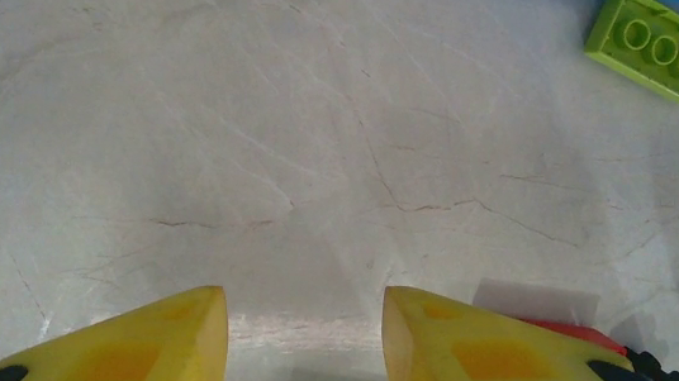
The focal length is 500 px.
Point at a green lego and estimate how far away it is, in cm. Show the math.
Pixel: (641, 38)
Endpoints: (641, 84), (678, 15)
Span in pixels = √((678 - 641)² + (84 - 15)²) = 78 px
Physical span ≈ 3.4 cm
Distance = focal length × physical span / span in pixels = 500 × 3.4 / 78 = 21.8 cm
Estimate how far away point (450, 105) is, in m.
0.21
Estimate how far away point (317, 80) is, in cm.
20.4
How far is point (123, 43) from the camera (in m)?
0.19
